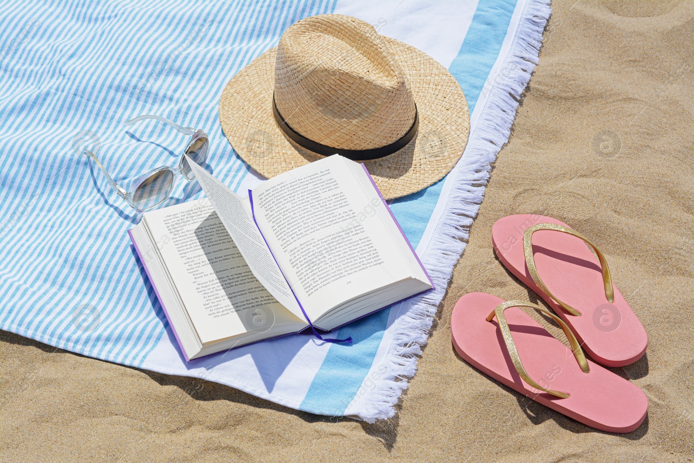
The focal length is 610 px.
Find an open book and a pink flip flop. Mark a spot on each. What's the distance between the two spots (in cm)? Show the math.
Open book: at (276, 257), depth ≈ 63.3 cm
Pink flip flop: at (543, 364), depth ≈ 63.9 cm
Offset across the image ≈ 30.2 cm
Depth offset = 63.9 − 63.3 = 0.6 cm
Total distance = √(offset across the image² + depth offset²) = √(30.2² + 0.6²) = 30.2 cm
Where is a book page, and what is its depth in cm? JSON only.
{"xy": [329, 233], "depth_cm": 63.8}
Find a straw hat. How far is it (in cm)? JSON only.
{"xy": [346, 106], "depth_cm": 68.5}
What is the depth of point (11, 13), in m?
0.918
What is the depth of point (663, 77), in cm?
89.3
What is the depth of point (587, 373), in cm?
63.3
